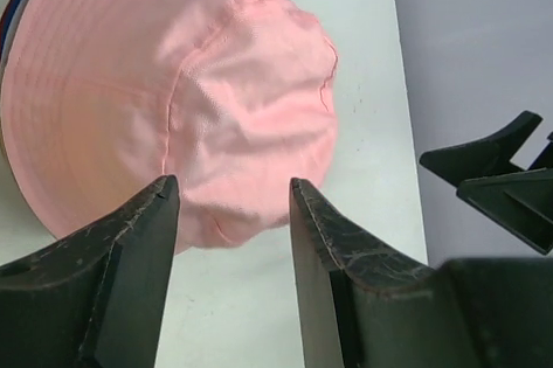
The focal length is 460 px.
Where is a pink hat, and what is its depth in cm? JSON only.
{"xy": [156, 64], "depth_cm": 22.7}
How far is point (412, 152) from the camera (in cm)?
87.7
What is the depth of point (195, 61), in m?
0.225
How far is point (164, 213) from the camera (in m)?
0.133
